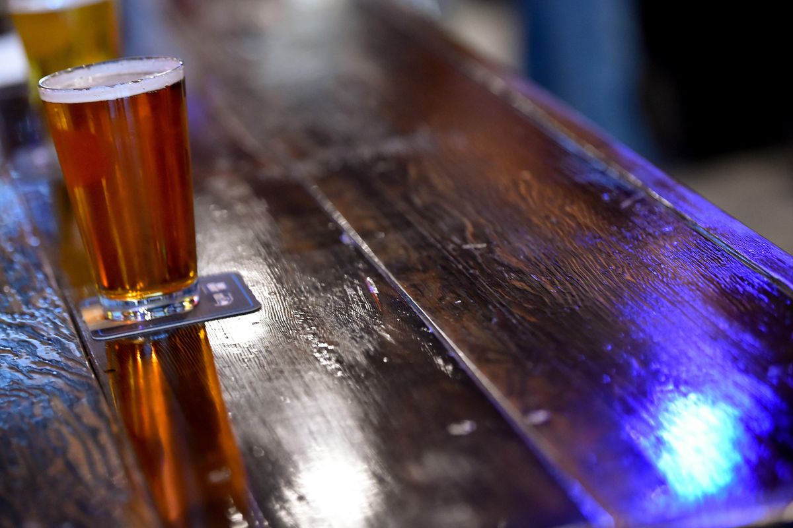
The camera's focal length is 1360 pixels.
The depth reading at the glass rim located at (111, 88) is 80cm.
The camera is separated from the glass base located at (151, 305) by 85cm.
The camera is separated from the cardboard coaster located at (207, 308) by 85cm.
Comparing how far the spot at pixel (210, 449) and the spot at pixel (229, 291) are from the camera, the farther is the spot at pixel (229, 291).
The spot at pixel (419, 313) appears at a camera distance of 83cm.
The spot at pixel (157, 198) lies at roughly 84cm from the camera.
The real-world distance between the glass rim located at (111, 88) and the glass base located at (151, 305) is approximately 14cm.
